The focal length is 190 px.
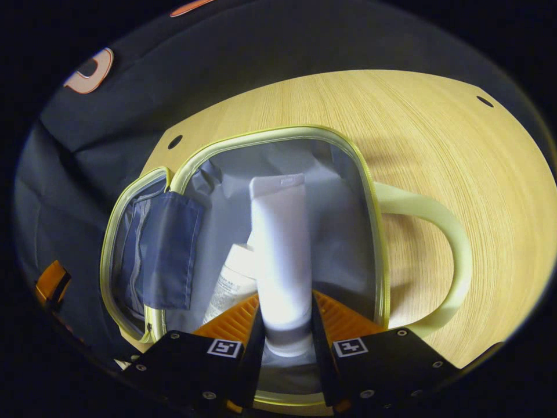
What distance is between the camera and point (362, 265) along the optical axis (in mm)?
139

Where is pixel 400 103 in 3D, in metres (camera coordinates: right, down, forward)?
(0.202, -0.205, 0.213)

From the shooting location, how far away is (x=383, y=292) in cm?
8.8

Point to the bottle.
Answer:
[231, 284]

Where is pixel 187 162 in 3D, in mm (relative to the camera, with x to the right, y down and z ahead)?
(-111, -64, 202)

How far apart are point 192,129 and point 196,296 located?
0.42 meters

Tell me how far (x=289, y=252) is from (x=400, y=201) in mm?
104

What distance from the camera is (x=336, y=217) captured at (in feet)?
0.55

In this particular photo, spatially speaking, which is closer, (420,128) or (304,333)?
(304,333)

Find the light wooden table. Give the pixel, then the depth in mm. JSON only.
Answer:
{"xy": [434, 145], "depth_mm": 170}

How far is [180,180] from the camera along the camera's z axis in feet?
0.66

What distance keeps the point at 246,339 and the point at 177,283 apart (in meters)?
0.14

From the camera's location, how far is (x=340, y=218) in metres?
0.17

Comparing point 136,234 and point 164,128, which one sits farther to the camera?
point 164,128

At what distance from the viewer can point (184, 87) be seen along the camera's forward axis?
1.054 feet

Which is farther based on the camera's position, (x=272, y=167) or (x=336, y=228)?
(x=272, y=167)

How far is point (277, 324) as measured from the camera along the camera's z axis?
0.09m

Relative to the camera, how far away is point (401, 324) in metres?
0.12

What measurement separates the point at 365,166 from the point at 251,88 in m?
0.42
